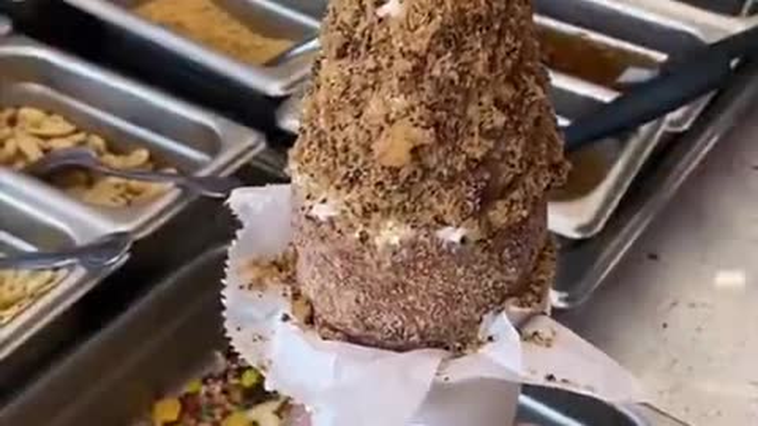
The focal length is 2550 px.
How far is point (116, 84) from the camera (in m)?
1.771
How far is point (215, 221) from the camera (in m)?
1.620
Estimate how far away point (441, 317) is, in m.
1.180
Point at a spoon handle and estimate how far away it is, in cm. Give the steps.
Position in the image: (179, 180)
Endpoints: (92, 168), (240, 185)
Size in pixels = sqrt((240 - 92)**2 + (185 - 168)**2) = 149 px
Actual size ~ 9.5 cm
Depth = focal length * actual size / size in pixels = 2550 * 9.5 / 149 = 162.6 cm
